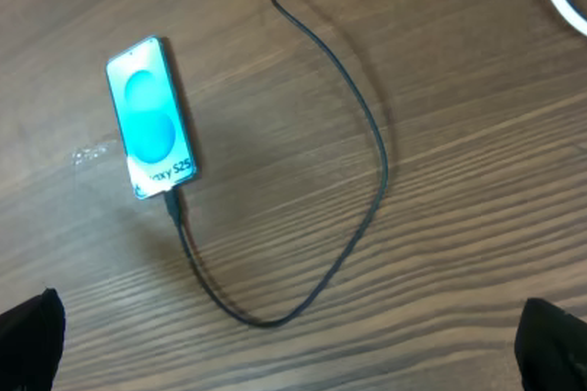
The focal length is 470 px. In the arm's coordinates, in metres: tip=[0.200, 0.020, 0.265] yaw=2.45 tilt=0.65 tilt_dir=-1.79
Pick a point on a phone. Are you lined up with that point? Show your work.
Phone: at (157, 147)
Spot straight below the gripper: (413, 242)
Offset right in the image ≈ -0.229 m
Offset up in the image ≈ 0.082 m
Image right, in the arm's axes = (cos(yaw), sin(yaw)) = (cos(2.45), sin(2.45)) = (-0.770, 0.638)
Image up, in the arm's axes = (-sin(yaw), cos(yaw)) = (-0.638, -0.770)
Move = offset right · image right + offset up · image up = -0.229 · (-0.770, 0.638) + 0.082 · (-0.638, -0.770) = (0.124, -0.209) m
New position = tip + move = (0.200, 0.020) + (0.124, -0.209) = (0.324, -0.189) m
Length of the move = √(0.124² + (-0.209)²) = 0.243 m
Lined up (within 0.02 m)? 0.243 ≥ 0.02, so no
